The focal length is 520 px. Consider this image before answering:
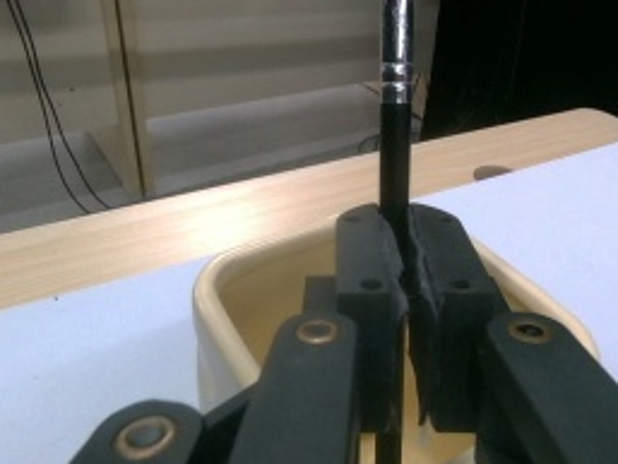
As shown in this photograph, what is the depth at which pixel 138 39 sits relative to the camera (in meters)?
1.276

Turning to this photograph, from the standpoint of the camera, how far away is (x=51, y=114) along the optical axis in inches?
49.01

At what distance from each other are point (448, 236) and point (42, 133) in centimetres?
136.3

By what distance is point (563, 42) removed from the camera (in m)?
1.211

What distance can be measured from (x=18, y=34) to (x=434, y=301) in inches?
50.72

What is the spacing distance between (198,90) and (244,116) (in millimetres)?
184

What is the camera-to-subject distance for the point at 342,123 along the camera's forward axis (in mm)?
1809

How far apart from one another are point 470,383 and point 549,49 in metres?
1.400

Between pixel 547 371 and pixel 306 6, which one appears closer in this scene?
pixel 547 371

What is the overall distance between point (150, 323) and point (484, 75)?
1356mm

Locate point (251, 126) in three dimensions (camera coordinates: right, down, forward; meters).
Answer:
(-0.175, -0.327, 1.618)

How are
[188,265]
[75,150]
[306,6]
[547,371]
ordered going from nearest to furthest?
[547,371], [188,265], [75,150], [306,6]

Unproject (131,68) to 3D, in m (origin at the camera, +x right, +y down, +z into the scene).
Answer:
(-0.434, -0.402, 1.297)

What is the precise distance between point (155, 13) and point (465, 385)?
136.3 centimetres

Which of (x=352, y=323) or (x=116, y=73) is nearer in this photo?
(x=352, y=323)

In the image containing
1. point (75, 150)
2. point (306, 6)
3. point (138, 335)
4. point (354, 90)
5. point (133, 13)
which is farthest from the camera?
point (354, 90)

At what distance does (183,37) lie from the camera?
133.0 cm

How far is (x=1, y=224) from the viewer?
1349 mm

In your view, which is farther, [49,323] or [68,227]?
[68,227]

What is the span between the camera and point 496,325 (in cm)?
7.2

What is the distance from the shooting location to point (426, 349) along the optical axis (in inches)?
3.23

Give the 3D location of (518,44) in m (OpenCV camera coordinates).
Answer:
(0.565, -0.507, 1.355)

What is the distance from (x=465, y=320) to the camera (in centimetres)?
7.7
